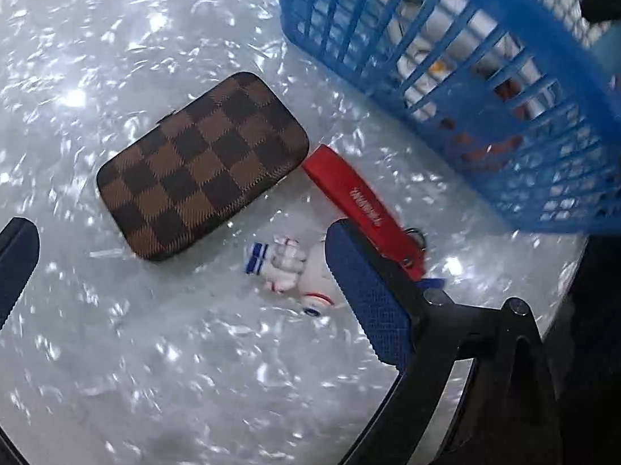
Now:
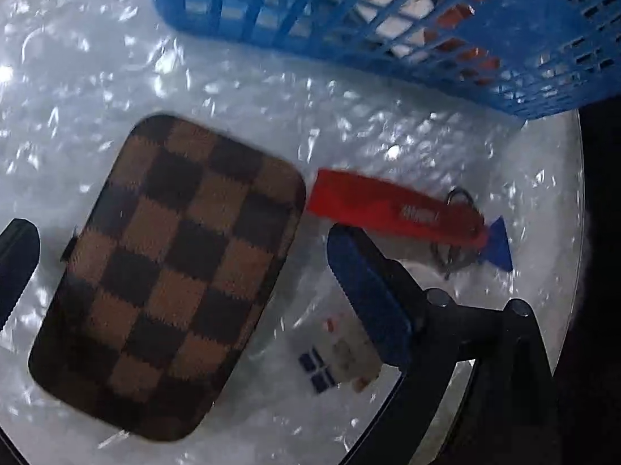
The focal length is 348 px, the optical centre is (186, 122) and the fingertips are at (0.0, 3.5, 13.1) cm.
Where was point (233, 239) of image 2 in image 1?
[252, 152]
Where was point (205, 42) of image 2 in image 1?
[300, 51]
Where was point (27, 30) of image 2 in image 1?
out of view
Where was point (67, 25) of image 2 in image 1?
[226, 5]
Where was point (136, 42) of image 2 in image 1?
[261, 33]
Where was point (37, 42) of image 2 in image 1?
[203, 6]
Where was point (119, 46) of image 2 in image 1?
[251, 31]
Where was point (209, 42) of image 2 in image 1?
[302, 52]
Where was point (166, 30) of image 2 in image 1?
[282, 35]
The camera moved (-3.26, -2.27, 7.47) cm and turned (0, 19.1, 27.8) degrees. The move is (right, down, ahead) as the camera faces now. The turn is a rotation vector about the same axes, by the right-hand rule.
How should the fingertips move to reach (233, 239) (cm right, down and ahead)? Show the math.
In image 1: (252, 152)
Lens distortion: small
With the camera's turn undone = (252, 152) rotated by (0, -19.1, -27.8) degrees = (146, 145)
Parallax in y = 145 - 239 = -94 px
Pixels from centre = 145 - 122 = 23 px
Depth = (focal length * move down - pixels from centre * move ahead) / parallax = (348 * (-2.27) - 23 * 7.47) / (-94) = (-789.96 - 171.81) / (-94) = -961.77 / (-94) = 10.2 cm
Right of the camera: about 1.4 cm
Down from the camera: about 3.6 cm
From the fingertips = (right, down, depth) - fingertips = (1.4, 3.6, 10.2) - (0.0, 3.5, 13.1) = (1.4, 0.1, -2.9) cm
Is that point where the fingertips would close? maybe
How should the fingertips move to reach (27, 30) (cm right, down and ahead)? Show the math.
In image 1: out of view, so can't triangulate
Depth by eye: about 13.9 cm
Right of the camera: about -7.1 cm
Down from the camera: about -4.1 cm
From the fingertips = (right, down, depth) - fingertips = (-7.1, -4.1, 13.9) - (0.0, 3.5, 13.1) = (-7.1, -7.6, 0.8) cm
Is that point where the fingertips would close? no
